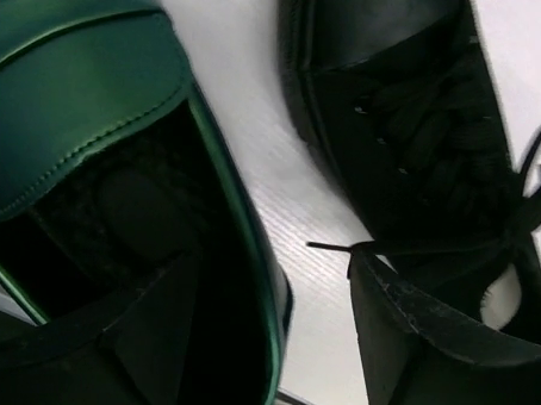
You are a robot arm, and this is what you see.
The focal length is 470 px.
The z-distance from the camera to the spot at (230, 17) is 20 centimetres.
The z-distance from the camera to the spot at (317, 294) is 27 centimetres.
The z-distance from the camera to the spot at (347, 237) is 26 centimetres.
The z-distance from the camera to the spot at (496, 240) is 18 centimetres.
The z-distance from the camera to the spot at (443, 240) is 19 centimetres.
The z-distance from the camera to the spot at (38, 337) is 8 centimetres.
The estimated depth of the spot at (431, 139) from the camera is 18 centimetres.
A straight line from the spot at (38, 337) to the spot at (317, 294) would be 20 centimetres long.
